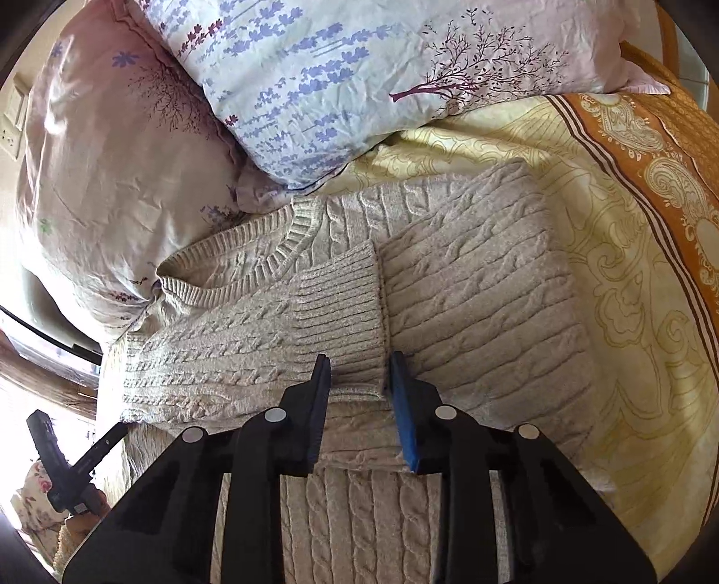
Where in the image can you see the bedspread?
[665, 180]

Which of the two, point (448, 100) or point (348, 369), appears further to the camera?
point (448, 100)

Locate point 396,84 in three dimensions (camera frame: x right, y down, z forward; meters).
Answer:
(0.025, -0.139, 0.147)

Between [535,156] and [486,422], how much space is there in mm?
156

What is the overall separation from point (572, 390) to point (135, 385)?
38.6 centimetres

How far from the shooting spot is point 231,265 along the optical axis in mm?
249

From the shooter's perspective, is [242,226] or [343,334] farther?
[242,226]

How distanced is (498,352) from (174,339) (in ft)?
0.881

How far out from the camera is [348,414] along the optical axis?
120 millimetres

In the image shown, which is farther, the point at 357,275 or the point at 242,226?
the point at 242,226

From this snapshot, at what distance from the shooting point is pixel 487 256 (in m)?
0.115

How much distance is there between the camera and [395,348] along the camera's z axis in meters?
0.123

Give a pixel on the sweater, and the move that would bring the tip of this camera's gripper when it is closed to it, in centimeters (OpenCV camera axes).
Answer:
[472, 306], offset (4.6, -3.0, -2.0)

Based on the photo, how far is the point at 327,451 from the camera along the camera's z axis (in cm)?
11.5

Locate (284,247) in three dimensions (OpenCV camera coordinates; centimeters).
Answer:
(-5.9, -3.4, 21.1)

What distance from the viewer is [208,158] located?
210mm

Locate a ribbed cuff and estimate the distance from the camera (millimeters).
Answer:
[342,306], 143 millimeters

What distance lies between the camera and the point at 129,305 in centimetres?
30.2

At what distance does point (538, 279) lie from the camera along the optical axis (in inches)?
3.79

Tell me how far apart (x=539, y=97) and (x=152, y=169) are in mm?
331
